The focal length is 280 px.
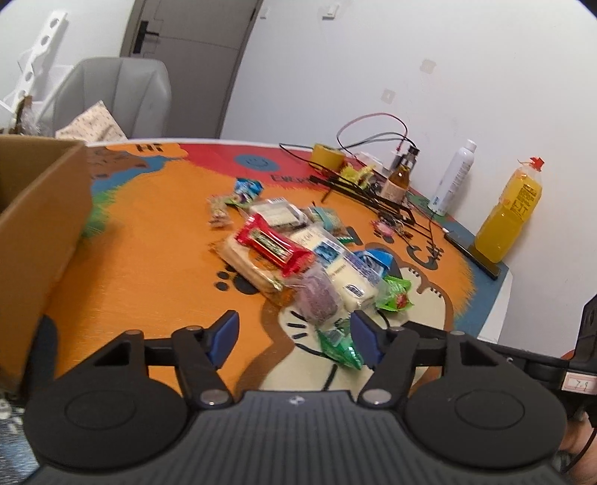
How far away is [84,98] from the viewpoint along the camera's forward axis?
696 millimetres

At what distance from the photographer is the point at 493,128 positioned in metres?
0.634

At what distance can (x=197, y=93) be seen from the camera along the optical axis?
5.659ft

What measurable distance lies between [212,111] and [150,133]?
1207mm

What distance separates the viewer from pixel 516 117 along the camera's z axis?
1.855 feet

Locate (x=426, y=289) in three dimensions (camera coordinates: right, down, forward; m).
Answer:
(0.193, 0.059, 0.378)

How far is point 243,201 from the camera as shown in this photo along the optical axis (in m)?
0.375

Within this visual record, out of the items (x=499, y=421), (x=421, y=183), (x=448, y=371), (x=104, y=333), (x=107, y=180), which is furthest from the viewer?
(x=421, y=183)

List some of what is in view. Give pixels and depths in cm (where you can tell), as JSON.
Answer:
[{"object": "open cardboard box", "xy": [40, 209]}, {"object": "grey chair", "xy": [112, 97], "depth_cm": 78.2}, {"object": "white spray bottle", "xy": [451, 179], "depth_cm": 67.5}, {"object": "tape roll", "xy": [327, 157], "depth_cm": 63.0}, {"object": "red bar", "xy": [274, 245], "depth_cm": 26.5}, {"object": "orange juice bottle", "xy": [511, 221], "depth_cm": 53.6}]

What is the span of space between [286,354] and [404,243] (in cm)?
34.2

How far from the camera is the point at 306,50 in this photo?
3.931 feet

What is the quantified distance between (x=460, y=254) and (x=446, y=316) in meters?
0.273

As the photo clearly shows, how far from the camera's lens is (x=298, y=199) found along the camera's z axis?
47.2 centimetres

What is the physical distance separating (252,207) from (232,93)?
6.271 feet

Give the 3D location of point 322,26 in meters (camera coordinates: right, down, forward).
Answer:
(0.133, -1.139, 1.078)

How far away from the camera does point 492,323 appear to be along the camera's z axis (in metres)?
0.367

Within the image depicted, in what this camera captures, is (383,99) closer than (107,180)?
No

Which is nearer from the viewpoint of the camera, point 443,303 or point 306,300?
point 306,300
